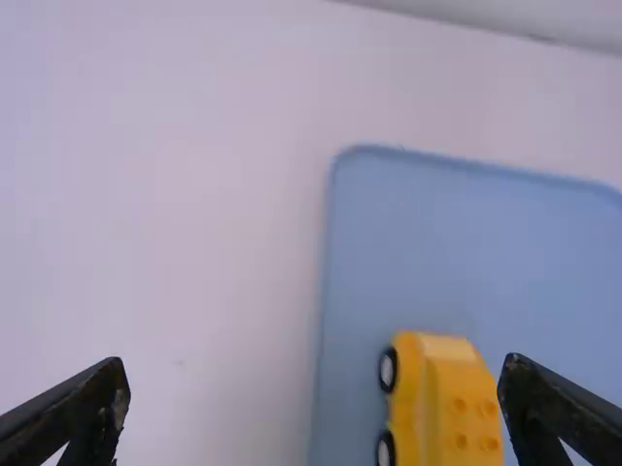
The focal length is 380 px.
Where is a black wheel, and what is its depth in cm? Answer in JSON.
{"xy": [387, 364], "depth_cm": 24.0}
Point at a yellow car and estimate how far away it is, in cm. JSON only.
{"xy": [437, 382], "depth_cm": 19.5}
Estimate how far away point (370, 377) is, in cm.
24.7
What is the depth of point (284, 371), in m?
0.244
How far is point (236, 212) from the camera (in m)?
0.278
